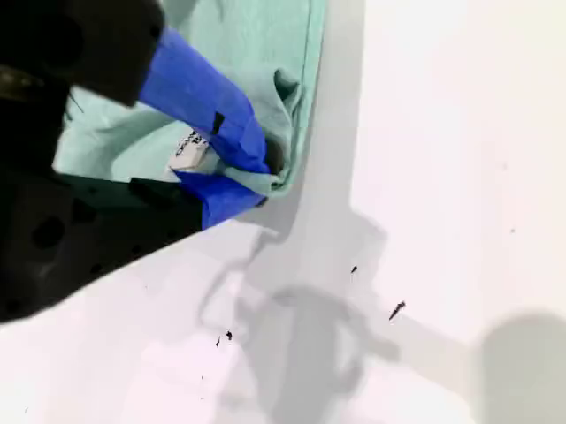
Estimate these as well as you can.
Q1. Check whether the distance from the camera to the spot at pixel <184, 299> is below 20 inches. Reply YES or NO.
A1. YES

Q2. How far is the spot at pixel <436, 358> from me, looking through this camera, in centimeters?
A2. Depth: 11.6 centimeters.

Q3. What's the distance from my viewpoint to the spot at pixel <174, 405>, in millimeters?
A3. The camera is 189 millimeters from the spot at pixel <174, 405>.

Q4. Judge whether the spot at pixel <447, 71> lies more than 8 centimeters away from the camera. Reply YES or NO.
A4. YES

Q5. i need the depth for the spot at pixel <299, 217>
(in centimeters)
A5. Estimated at 14.5 centimeters.

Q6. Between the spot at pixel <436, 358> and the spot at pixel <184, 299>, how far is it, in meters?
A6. roughly 0.117 meters

